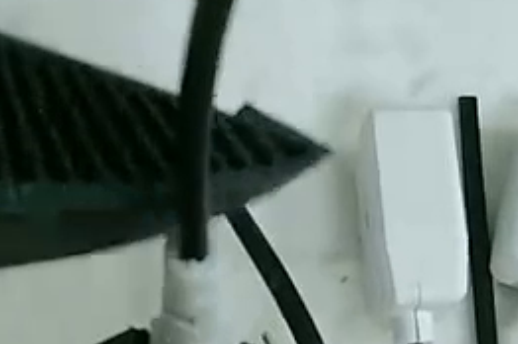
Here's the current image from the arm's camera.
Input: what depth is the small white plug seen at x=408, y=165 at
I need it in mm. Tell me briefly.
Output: It's 224 millimeters away.
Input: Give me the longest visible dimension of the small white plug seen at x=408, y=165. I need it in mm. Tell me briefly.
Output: Looks like 60 millimeters.
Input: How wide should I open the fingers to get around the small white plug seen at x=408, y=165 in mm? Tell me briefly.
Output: Best guess: 25 millimeters.
